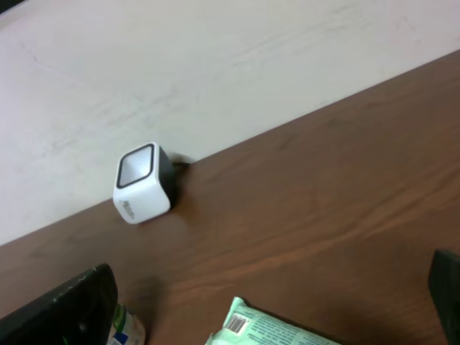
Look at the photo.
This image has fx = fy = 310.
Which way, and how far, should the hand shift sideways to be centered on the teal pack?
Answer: left: 0.4 inches
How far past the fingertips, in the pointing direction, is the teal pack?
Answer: approx. 4.0 inches
